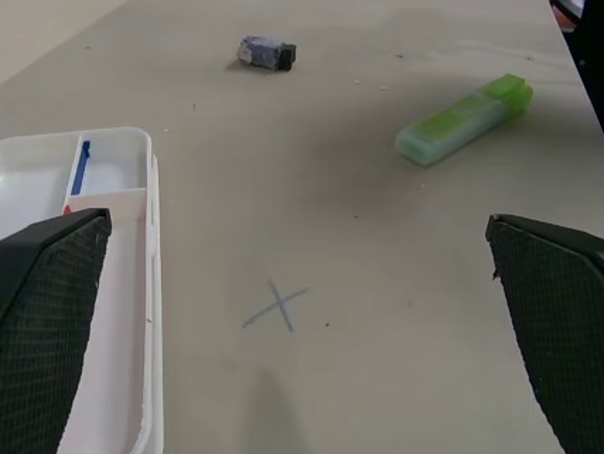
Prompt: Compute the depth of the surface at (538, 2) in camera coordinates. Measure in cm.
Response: 55.7

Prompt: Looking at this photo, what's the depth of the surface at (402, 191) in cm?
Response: 28.4

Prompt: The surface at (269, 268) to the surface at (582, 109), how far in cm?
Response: 25.7

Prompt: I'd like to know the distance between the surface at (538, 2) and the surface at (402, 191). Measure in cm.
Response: 38.9

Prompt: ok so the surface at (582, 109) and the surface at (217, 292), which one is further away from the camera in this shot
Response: surface at (582, 109)

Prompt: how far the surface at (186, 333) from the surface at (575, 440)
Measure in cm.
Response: 14.8

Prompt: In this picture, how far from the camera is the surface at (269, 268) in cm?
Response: 23.3

